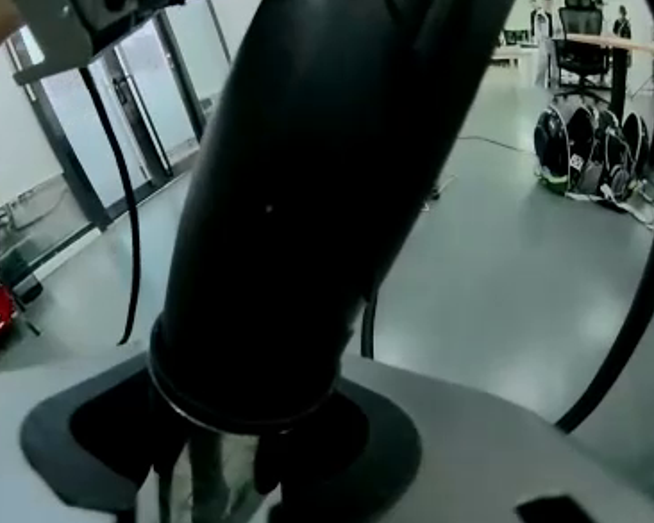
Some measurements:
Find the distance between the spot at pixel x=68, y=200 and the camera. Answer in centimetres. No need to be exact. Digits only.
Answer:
146
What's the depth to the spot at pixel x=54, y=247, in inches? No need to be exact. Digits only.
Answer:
56
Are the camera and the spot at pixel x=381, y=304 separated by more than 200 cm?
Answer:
no
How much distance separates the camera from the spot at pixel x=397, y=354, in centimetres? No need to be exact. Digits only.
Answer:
90
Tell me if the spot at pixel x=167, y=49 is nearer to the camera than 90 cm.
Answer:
no
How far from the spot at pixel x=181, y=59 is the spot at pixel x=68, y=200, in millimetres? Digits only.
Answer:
1990
